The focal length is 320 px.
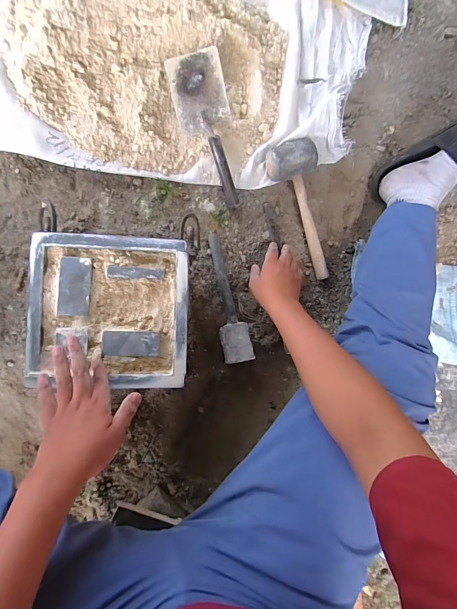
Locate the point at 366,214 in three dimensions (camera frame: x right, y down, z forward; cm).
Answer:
(32.0, -21.0, 73.7)

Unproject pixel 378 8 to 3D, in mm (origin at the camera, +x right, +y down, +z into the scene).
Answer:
(345, -683, 731)

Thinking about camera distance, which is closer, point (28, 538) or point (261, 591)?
point (28, 538)

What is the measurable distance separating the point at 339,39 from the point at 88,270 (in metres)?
0.760

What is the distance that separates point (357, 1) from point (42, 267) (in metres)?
0.900

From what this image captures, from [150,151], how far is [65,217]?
21.3cm

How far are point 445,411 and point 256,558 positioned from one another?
0.548 meters

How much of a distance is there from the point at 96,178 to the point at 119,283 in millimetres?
258

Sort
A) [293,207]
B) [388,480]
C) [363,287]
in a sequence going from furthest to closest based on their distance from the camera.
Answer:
1. [293,207]
2. [363,287]
3. [388,480]

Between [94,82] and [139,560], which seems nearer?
[139,560]

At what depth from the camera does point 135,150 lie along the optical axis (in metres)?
0.635

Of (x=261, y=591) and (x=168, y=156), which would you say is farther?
(x=168, y=156)

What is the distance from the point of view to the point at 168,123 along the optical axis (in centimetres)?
65.8

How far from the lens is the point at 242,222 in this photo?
68.6cm

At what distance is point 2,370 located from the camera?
59.6 centimetres

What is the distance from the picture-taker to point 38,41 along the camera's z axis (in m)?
0.569

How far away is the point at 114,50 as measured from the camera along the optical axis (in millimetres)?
638

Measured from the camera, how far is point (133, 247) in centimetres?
51.3

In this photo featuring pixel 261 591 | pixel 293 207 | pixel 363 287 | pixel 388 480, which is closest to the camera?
pixel 388 480

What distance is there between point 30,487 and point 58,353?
0.167 m

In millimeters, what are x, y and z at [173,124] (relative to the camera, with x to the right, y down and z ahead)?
(-115, -375, 661)

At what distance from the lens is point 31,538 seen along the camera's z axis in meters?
0.307

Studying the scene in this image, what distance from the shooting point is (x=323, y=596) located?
37.6cm
